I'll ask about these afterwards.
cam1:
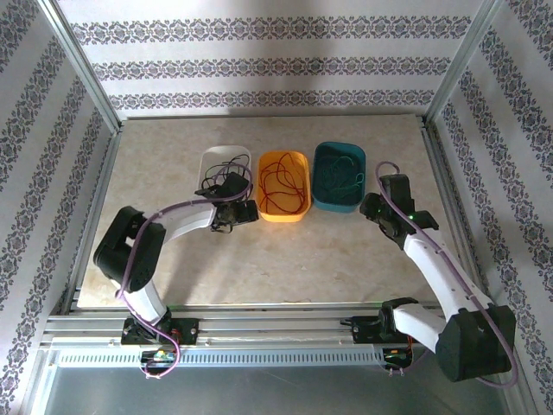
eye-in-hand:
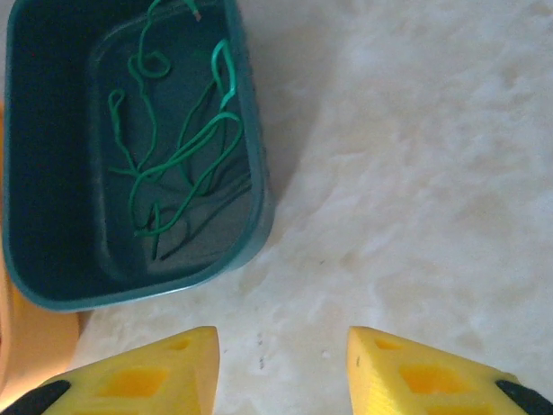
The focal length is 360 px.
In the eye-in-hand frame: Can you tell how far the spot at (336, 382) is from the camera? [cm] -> 20.4 cm
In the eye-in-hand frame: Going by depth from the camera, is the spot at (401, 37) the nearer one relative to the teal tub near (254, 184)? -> No
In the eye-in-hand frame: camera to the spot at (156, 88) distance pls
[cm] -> 27.9 cm
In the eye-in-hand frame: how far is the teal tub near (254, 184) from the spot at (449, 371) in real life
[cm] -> 12.3 cm
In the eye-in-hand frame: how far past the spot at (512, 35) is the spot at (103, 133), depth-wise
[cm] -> 6.5 cm
